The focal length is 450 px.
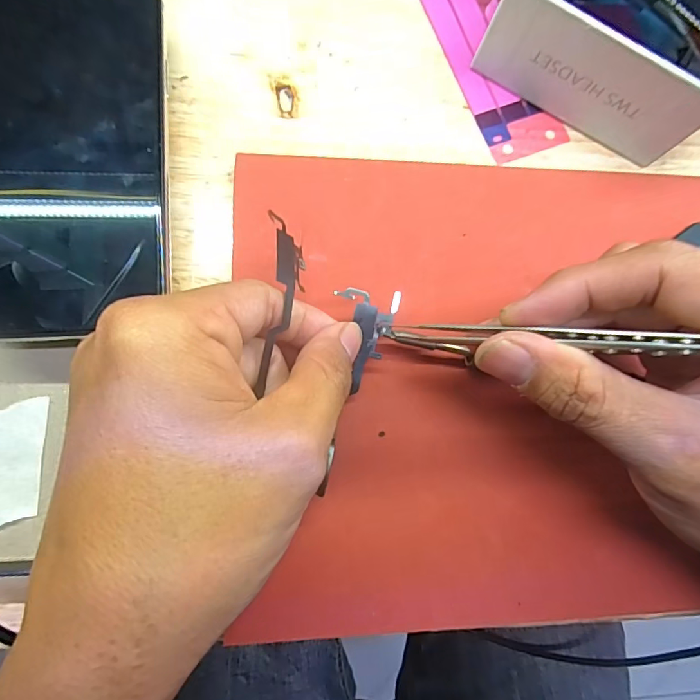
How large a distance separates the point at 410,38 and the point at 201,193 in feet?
0.416

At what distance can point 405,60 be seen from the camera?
0.719 feet

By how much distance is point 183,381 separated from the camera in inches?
4.33

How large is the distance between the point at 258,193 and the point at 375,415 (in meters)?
0.106

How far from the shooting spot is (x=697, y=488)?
12.4 centimetres

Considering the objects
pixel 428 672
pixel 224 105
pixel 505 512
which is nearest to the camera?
pixel 505 512

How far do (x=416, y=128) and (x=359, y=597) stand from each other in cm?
20.7

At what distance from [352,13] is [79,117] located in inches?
5.35

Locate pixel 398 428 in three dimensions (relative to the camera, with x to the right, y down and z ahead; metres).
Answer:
(0.020, 0.033, 0.185)

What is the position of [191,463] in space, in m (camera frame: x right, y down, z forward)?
(-0.037, 0.027, 0.106)

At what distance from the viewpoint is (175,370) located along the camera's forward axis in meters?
0.110

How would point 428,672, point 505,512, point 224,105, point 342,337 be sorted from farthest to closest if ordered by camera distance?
1. point 428,672
2. point 224,105
3. point 505,512
4. point 342,337

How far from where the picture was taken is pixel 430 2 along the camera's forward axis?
0.224m

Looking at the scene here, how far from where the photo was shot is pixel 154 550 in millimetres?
100

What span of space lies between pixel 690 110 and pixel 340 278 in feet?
0.531

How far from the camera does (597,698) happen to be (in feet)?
0.967

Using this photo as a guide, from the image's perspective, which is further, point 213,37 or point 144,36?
point 213,37

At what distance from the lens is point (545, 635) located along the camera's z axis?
0.301 meters

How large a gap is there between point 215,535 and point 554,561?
147mm

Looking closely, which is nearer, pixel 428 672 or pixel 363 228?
pixel 363 228

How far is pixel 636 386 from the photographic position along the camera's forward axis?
5.22 inches

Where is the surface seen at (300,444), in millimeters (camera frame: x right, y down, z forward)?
(-13, 25, 118)
